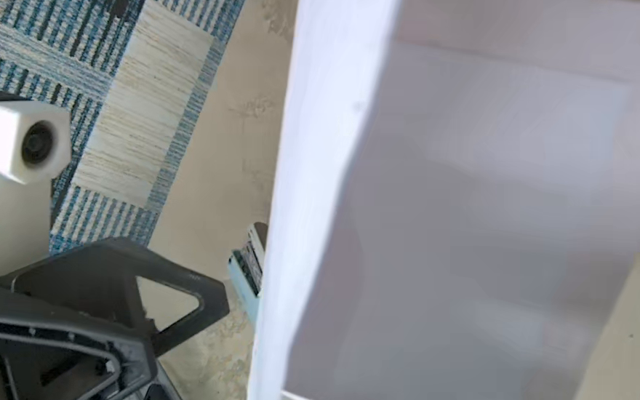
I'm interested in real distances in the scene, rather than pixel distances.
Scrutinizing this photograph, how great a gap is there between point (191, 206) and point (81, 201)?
0.178m

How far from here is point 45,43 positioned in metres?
0.553

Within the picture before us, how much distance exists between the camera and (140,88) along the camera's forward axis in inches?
25.13

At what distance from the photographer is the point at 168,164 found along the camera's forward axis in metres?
0.694

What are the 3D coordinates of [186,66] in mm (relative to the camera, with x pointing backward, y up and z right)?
(-670, 177, -192)

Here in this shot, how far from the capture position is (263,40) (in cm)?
56.4

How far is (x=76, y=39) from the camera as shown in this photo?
0.572 metres

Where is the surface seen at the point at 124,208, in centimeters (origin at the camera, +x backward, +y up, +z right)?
(-67.2, -1.1, -28.2)

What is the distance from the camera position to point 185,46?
0.660m

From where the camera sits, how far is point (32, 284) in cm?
21.4

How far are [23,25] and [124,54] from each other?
124 mm

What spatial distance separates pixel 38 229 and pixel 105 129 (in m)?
0.431

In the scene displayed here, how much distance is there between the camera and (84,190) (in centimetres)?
63.1

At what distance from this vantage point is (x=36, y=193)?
22.5 cm

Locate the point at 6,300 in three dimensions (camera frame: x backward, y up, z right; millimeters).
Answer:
(-185, -38, -126)
